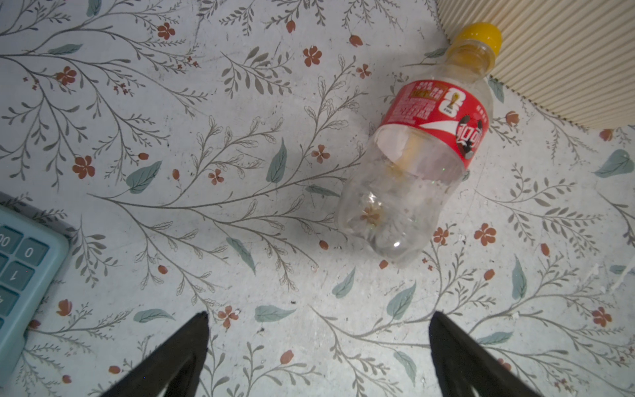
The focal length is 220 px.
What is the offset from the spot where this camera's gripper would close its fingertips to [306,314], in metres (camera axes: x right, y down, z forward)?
(-0.008, 0.033, 0.079)

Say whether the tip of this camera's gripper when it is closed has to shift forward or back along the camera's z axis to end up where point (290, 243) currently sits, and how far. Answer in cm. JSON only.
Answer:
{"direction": "forward", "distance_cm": 8.4}

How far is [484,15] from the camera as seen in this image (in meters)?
0.15

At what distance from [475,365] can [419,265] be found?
113 millimetres

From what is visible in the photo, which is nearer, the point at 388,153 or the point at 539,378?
the point at 388,153

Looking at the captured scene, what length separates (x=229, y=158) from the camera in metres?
0.18

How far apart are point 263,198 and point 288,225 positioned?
0.094ft

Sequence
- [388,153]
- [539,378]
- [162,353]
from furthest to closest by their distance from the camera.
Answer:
[539,378]
[388,153]
[162,353]

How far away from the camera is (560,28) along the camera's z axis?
0.434 feet

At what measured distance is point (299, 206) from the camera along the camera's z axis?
18.0cm

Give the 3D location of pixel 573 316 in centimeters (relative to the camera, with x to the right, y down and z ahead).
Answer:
(19.9, 8.5, 17.3)

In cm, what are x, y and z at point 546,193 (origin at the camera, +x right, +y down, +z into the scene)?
(18.5, -0.4, 18.0)

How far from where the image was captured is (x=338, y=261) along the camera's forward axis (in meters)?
0.18

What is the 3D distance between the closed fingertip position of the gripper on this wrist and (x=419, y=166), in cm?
9.3

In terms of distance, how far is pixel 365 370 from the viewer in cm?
17.0

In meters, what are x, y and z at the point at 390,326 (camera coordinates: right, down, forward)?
(0.056, 0.092, 0.173)

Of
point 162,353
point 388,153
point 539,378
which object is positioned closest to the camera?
point 162,353

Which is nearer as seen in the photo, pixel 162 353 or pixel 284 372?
pixel 162 353

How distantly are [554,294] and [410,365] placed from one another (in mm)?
125

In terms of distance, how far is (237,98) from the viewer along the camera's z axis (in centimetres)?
18.7

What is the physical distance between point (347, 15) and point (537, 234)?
23.0 cm

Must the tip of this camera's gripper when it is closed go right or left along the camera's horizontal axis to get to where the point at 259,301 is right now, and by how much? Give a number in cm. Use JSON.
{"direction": "left", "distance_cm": 4.5}

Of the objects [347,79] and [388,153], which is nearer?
[388,153]

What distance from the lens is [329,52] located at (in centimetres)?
18.9

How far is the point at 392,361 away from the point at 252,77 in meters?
0.24

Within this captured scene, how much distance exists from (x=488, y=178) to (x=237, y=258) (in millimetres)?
211

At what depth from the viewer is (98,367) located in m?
0.17
